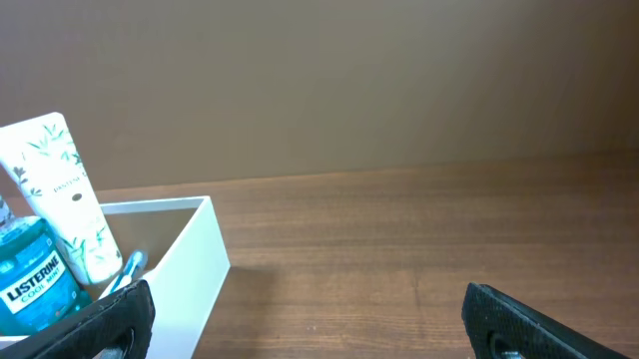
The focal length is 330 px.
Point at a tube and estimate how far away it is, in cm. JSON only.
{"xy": [41, 160], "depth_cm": 31.3}
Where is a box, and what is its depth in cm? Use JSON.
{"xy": [190, 264], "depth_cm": 30.6}
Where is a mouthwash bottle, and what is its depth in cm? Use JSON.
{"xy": [43, 297], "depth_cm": 28.9}
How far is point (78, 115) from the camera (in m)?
0.610
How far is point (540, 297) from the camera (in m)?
0.310
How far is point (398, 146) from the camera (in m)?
0.594
